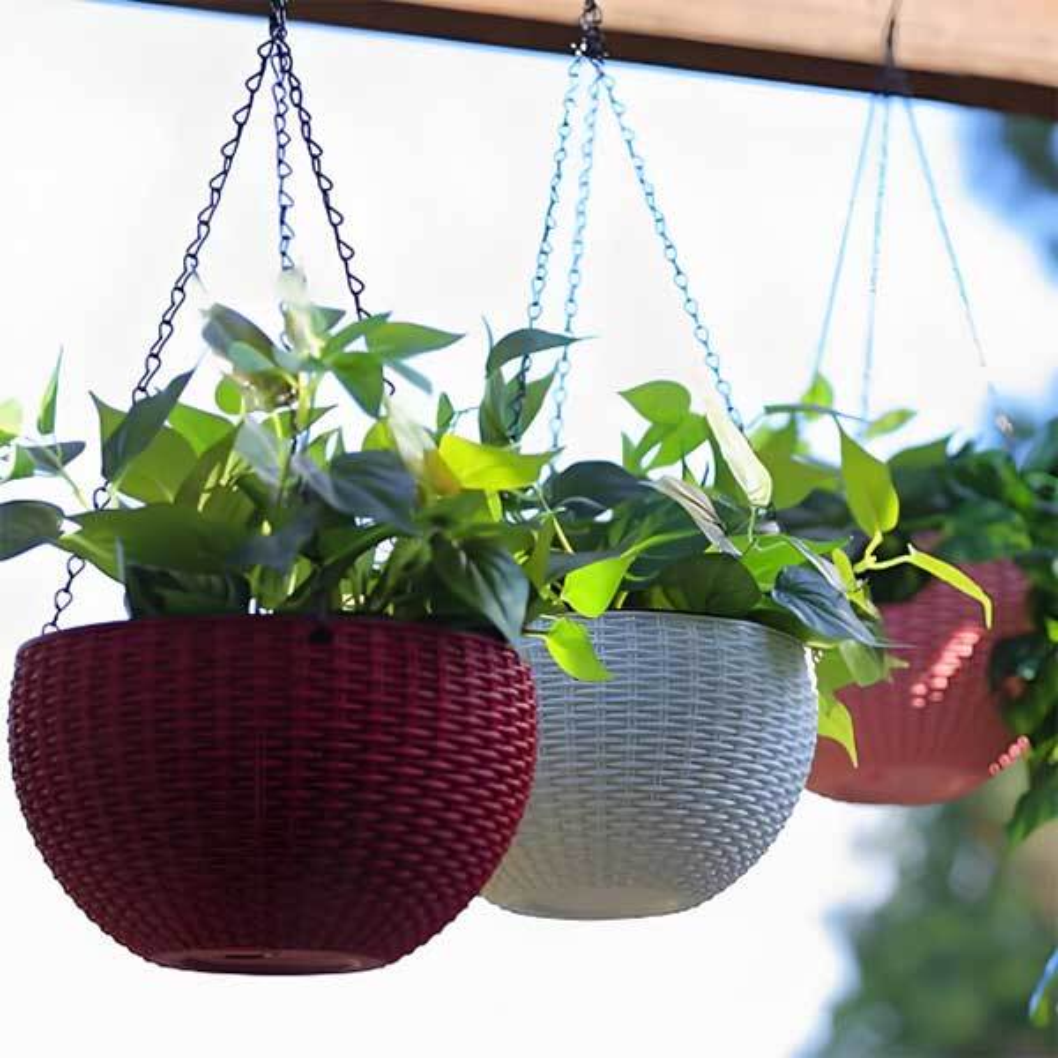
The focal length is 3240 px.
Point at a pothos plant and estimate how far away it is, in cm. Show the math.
Position in the image: (720, 543)
Endpoints: (547, 480), (988, 614)
Size in pixels = √((988 - 547)² + (614 - 480)²) = 461 px
Real size ≈ 25.3 cm
Depth = focal length · real size / size in pixels = 3240 · 25.3 / 461 = 177.8 cm
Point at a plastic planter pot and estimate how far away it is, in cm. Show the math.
Position in the image: (272, 783)
Endpoints: (14, 780), (529, 783)
Size in pixels = √((529 - 14)² + (783 - 780)²) = 515 px
Real size ≈ 24.5 cm
Depth = focal length · real size / size in pixels = 3240 · 24.5 / 515 = 154.1 cm
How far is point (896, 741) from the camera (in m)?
2.307
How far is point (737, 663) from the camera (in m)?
1.753
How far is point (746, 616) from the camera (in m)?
1.780
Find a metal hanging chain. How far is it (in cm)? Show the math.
Position in the image: (173, 302)
Endpoints: (52, 630), (268, 43)
Size in pixels = √((268 - 52)² + (630 - 43)²) = 625 px
Real size ≈ 33.7 cm
Depth = focal length · real size / size in pixels = 3240 · 33.7 / 625 = 174.7 cm
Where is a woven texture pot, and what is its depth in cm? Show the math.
Position in the image: (662, 767)
Endpoints: (531, 912), (778, 633)
Size in pixels = √((778 - 531)² + (912 - 633)²) = 373 px
Real size ≈ 20.2 cm
Depth = focal length · real size / size in pixels = 3240 · 20.2 / 373 = 175.5 cm
